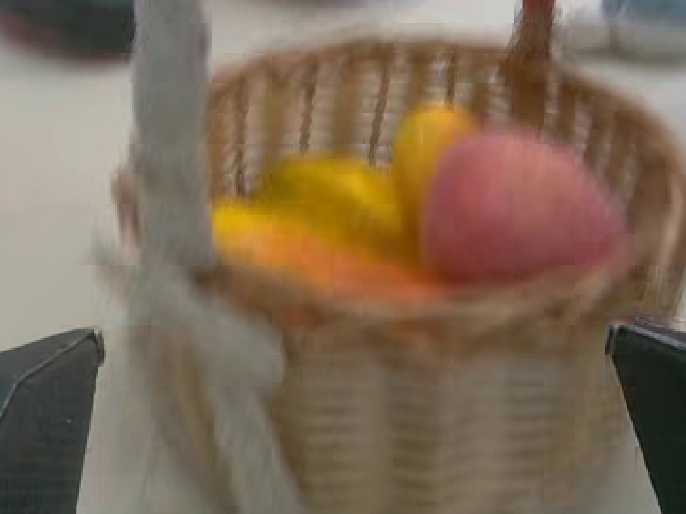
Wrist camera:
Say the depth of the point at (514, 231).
The camera is 8.7 in from the point at (514, 231).
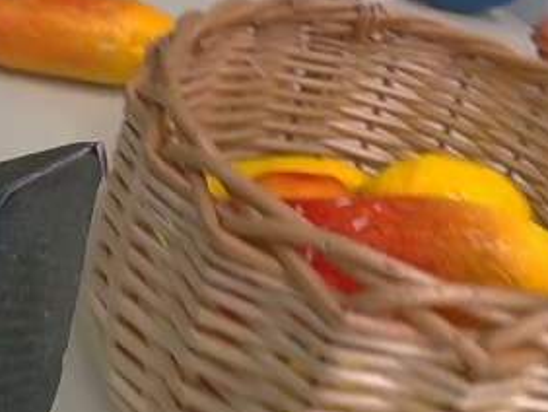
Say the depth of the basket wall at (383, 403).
The camera is 6.9 in from the basket wall at (383, 403).
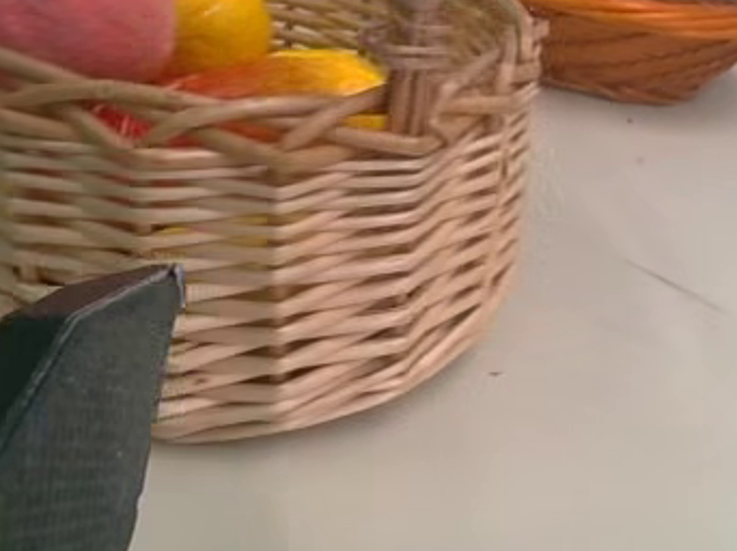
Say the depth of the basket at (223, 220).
The camera is 7.7 in from the basket at (223, 220).
